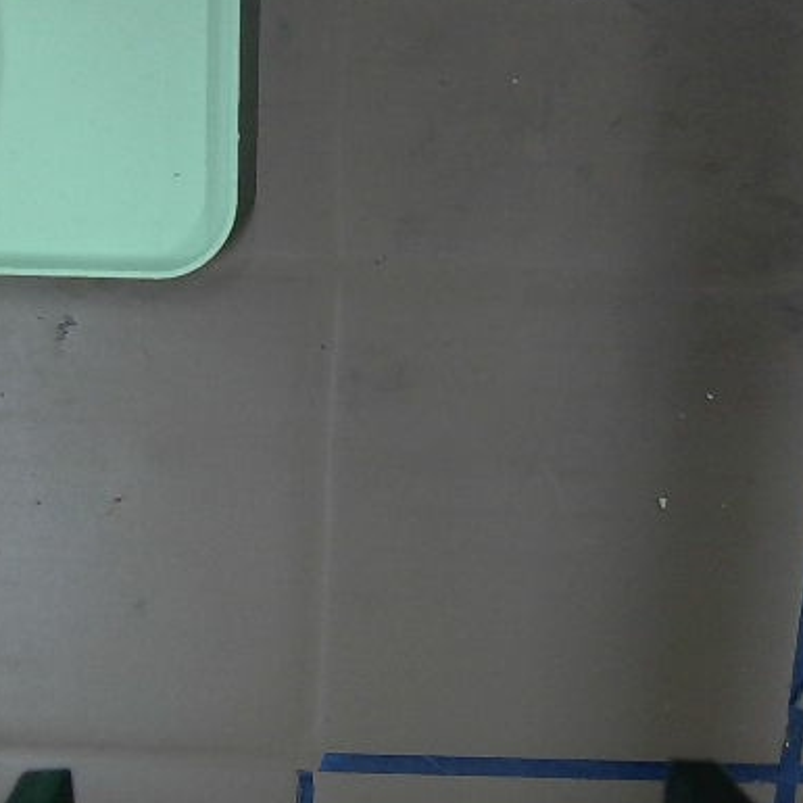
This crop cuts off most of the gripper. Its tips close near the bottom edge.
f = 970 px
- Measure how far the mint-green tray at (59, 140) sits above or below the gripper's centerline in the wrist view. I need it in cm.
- 15.9 centimetres up.
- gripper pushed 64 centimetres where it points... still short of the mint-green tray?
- Nope.
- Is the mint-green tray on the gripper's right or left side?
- Left.
